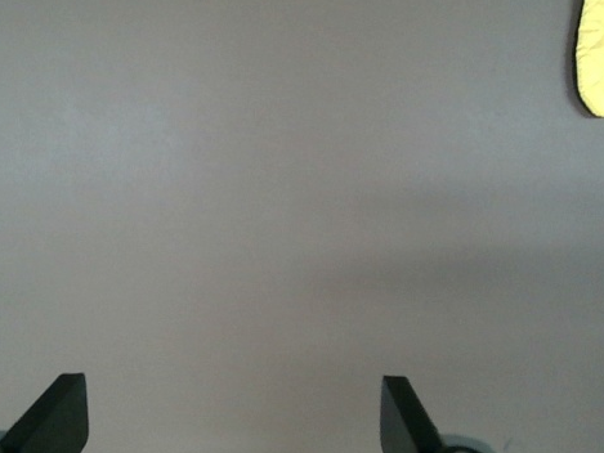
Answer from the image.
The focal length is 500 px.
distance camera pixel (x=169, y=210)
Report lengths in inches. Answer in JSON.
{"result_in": 23.2}
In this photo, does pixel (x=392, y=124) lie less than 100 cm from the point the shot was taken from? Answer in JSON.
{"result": true}
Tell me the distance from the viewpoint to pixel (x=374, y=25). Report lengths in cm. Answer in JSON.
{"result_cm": 58.2}
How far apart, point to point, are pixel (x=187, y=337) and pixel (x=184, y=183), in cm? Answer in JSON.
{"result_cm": 19.1}
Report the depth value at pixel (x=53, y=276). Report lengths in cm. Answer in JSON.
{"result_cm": 58.8}
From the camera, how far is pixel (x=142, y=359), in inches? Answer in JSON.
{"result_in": 24.0}
